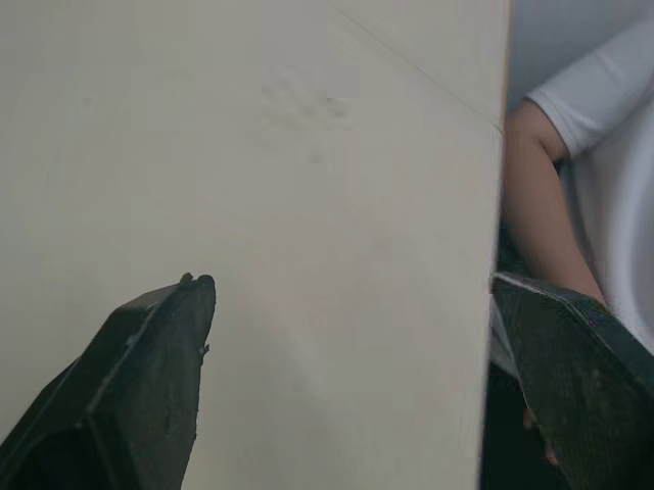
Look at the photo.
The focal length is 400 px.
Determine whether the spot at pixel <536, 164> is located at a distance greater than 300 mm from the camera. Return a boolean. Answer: true
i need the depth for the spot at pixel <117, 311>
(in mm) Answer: approximately 70 mm
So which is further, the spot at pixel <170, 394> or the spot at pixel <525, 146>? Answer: the spot at pixel <525, 146>
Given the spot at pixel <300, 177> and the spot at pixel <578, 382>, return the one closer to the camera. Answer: the spot at pixel <578, 382>
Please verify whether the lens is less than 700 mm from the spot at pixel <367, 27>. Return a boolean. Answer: true
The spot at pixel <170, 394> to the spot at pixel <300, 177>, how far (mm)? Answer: approximately 150 mm
